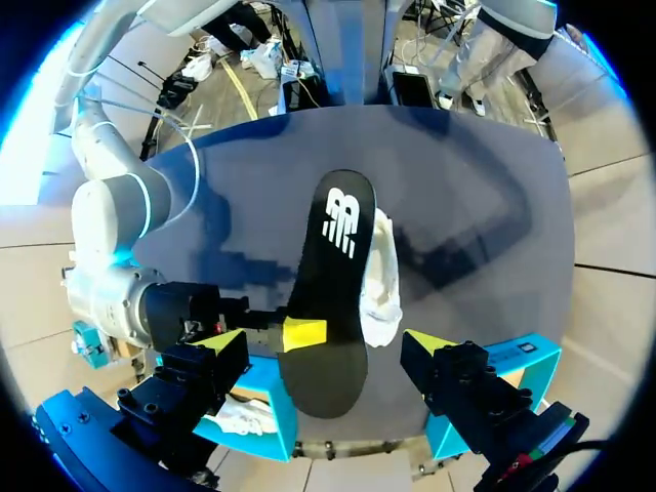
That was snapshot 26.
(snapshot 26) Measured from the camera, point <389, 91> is 86 cm away.
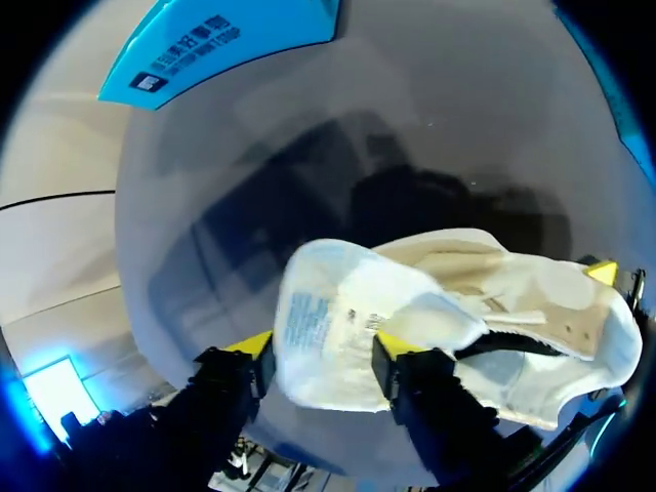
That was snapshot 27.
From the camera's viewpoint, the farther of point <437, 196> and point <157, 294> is point <157, 294>.
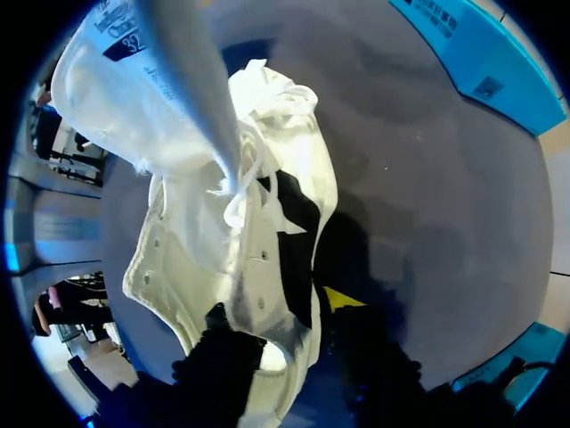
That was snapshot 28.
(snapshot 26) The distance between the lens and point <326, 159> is 48 cm.
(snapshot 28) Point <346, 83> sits 16 cm from the camera.
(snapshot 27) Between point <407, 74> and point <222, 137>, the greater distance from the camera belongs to point <222, 137>.
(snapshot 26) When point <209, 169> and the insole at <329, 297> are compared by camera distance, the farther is point <209, 169>.
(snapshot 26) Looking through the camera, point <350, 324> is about 18 cm away.
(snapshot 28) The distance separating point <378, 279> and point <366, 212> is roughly 6 cm.
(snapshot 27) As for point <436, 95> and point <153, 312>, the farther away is point <153, 312>.
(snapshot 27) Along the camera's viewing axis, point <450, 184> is 14 cm out.
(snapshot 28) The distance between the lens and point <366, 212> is 15 cm.
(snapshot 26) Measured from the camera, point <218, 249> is 52 cm away.
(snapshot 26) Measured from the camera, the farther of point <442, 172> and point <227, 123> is point <227, 123>.
